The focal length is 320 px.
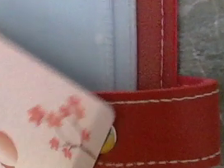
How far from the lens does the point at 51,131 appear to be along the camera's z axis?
0.089 meters

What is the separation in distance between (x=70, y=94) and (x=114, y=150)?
0.019 m

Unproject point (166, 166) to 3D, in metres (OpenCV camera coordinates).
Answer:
(0.014, 0.021, 0.084)

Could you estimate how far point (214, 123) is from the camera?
0.278 feet

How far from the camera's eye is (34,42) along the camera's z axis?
10.3cm

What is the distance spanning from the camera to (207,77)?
0.311 feet

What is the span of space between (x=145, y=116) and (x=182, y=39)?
0.091ft

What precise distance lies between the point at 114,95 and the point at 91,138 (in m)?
0.013

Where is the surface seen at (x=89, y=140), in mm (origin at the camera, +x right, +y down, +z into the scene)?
(-6, 15, 85)

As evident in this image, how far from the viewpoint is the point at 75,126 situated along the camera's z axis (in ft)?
0.281

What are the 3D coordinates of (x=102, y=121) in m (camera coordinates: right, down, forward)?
(-0.003, 0.010, 0.083)

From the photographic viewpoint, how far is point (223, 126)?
0.095 meters

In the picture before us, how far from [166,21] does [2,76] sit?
5.1cm

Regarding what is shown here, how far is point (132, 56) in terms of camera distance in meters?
0.094

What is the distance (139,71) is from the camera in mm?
94

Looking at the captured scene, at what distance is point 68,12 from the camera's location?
0.324 feet
